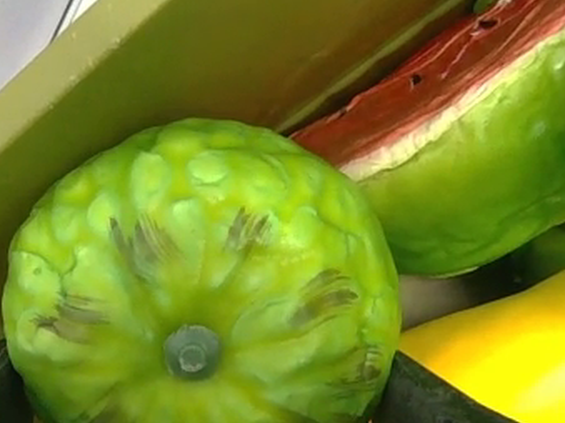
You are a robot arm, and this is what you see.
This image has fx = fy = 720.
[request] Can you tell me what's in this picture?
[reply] It's a close-up of what look like artificial fruits, with a bumpy green round one, a watermelon slice and part of something smooth and yellow, next to a yellowish-green panel.
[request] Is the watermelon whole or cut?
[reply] Cut into a slice
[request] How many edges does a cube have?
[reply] A cube has twelve edges.
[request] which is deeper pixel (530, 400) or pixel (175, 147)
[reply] pixel (530, 400)
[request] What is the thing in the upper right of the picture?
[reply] It's a watermelon slice with red flesh and a green rind.
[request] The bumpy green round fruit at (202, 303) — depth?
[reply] about 11.4 cm
